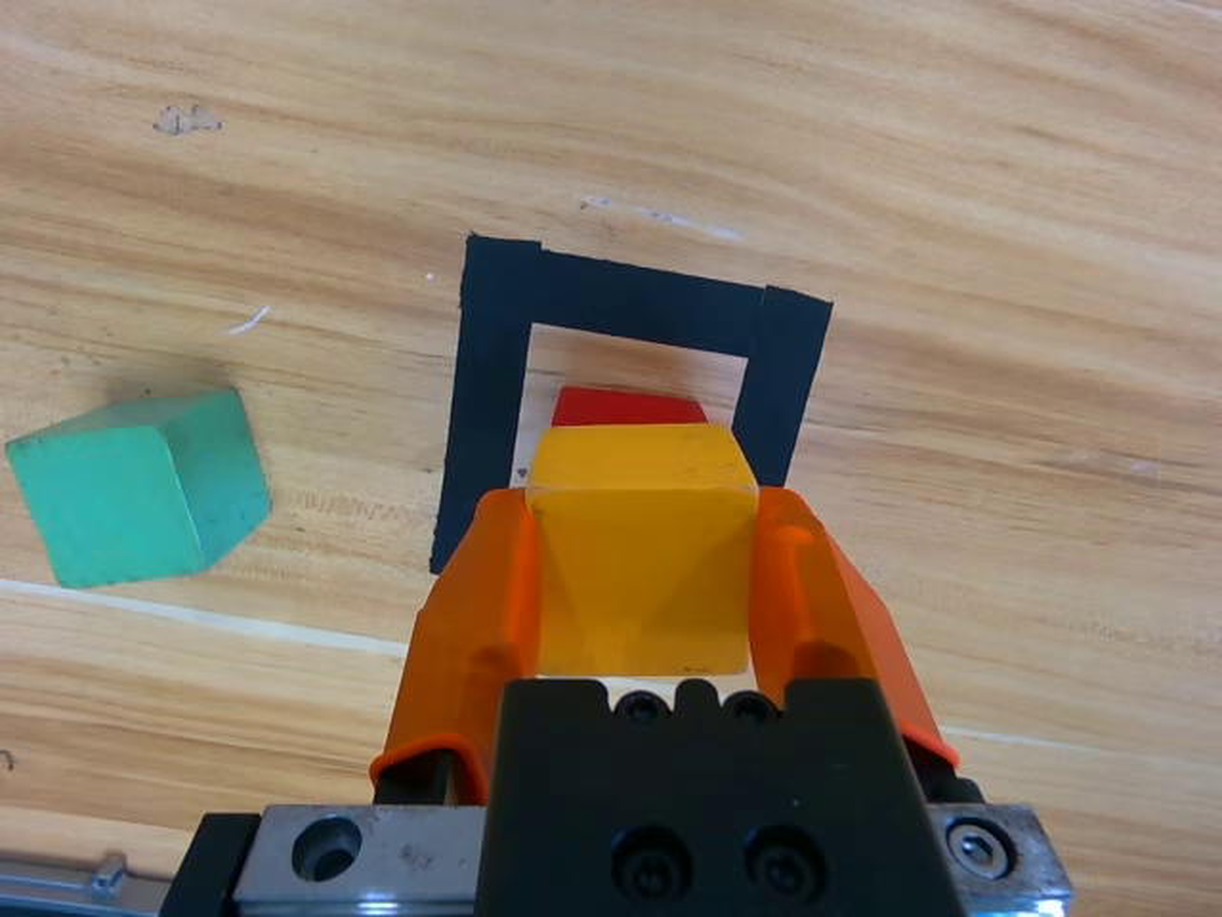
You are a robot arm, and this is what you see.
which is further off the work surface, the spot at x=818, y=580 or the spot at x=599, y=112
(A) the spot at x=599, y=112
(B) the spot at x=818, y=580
B
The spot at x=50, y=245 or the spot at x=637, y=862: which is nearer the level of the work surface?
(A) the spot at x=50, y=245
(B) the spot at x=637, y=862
A
